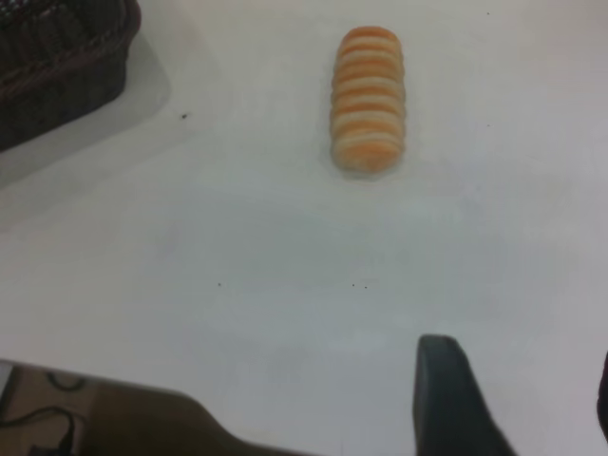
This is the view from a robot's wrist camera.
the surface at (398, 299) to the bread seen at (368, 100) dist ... 165 mm
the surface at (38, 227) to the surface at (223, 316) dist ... 178 mm
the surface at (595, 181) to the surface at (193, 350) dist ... 355 mm
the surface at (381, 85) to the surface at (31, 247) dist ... 318 mm
